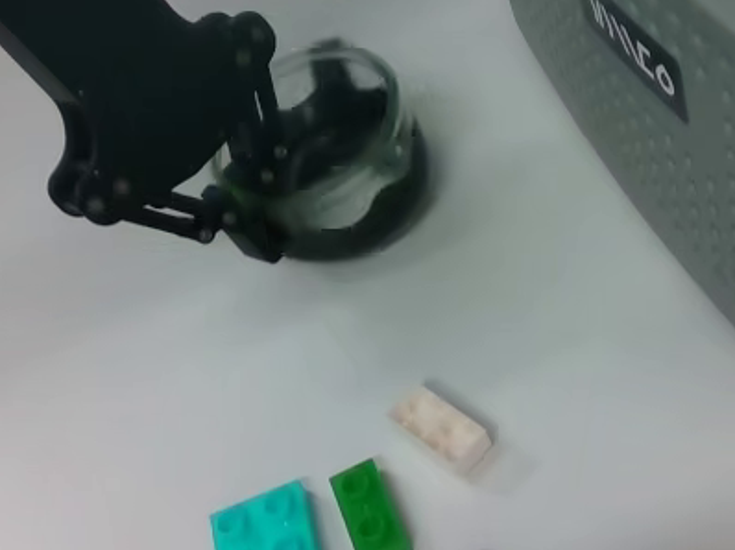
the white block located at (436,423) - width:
1.5 centimeters.
